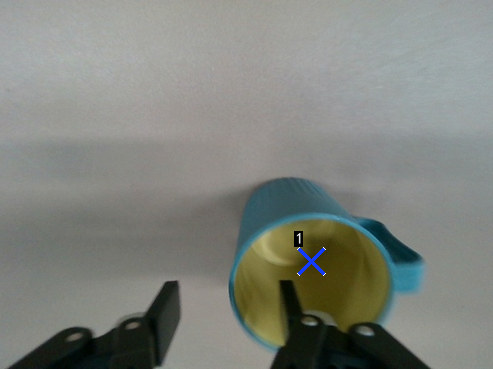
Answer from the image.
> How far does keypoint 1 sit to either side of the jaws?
6.4 centimetres right
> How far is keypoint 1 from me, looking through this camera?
24.9 centimetres
